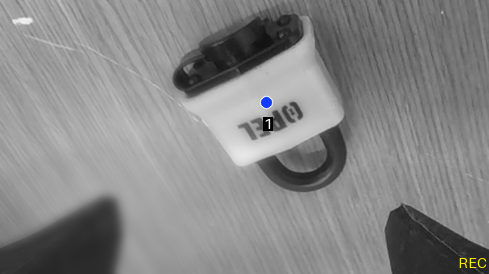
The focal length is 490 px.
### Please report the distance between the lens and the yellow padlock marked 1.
Depth: 16.3 cm.

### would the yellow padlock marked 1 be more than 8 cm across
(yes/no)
No

